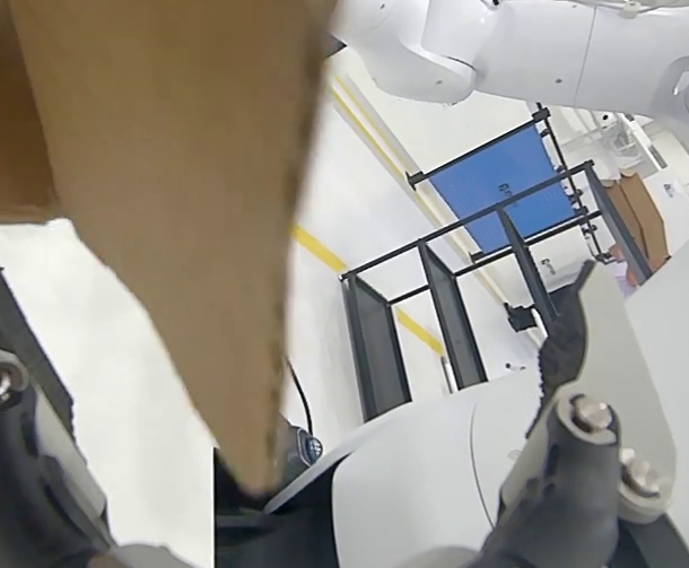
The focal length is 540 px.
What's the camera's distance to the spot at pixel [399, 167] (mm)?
4186

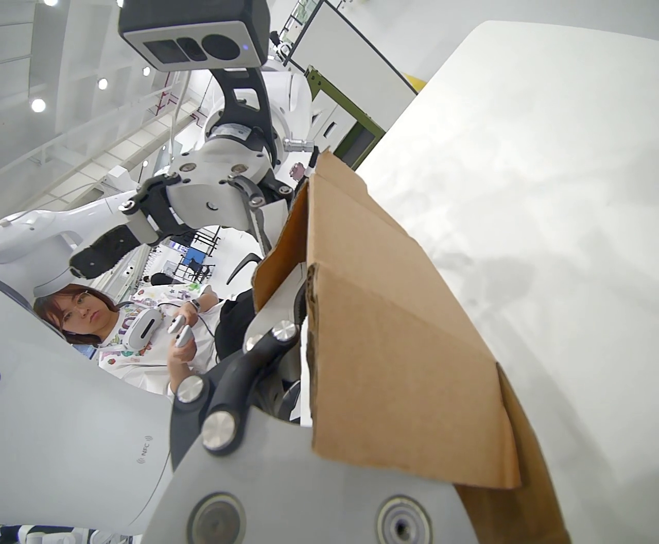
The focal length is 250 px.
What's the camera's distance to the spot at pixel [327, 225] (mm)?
93

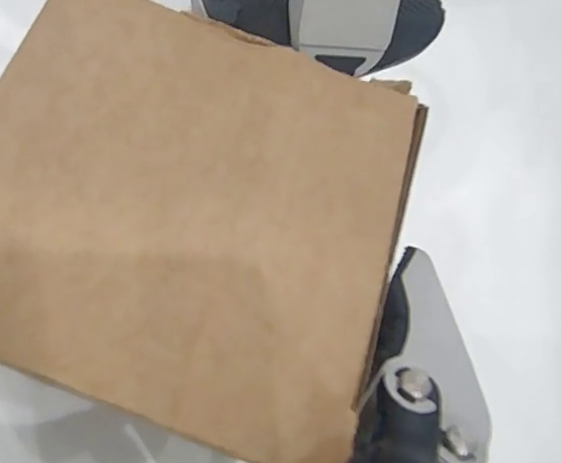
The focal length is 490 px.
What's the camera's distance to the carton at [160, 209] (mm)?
89

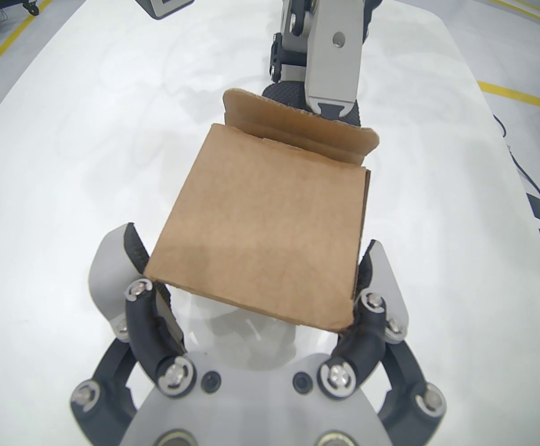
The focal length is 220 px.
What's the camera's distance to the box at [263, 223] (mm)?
92

